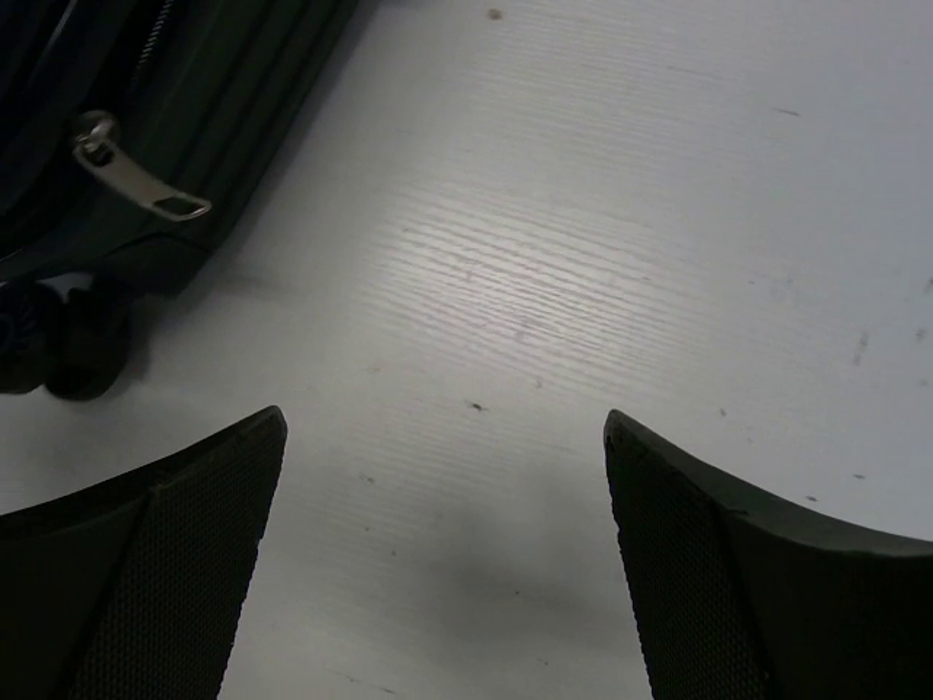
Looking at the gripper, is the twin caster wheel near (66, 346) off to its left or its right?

Left

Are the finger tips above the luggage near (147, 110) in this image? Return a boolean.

False

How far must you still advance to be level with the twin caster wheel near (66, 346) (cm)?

8.0cm

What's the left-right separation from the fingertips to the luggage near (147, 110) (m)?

0.098m to the left

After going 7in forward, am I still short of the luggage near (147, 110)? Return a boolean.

False

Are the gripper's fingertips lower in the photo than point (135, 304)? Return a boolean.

True

